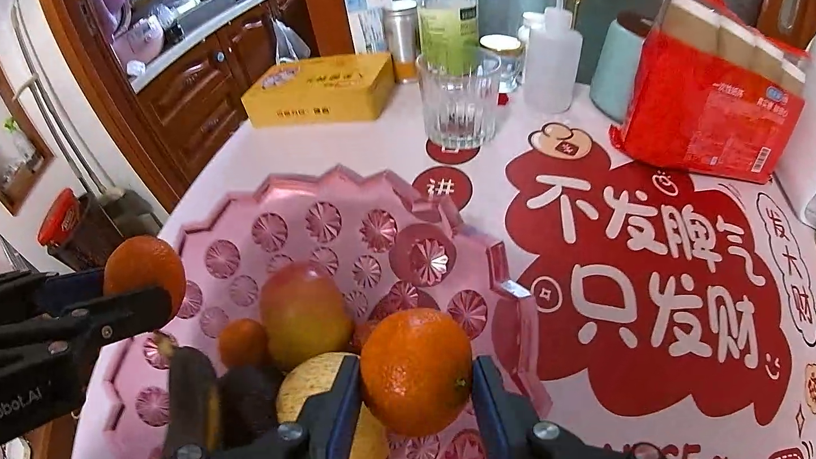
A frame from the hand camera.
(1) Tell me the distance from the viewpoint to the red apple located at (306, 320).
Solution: About 183 mm.
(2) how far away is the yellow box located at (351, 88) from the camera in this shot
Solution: About 339 mm.
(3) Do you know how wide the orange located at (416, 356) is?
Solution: About 36 mm.
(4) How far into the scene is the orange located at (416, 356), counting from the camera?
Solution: About 104 mm.
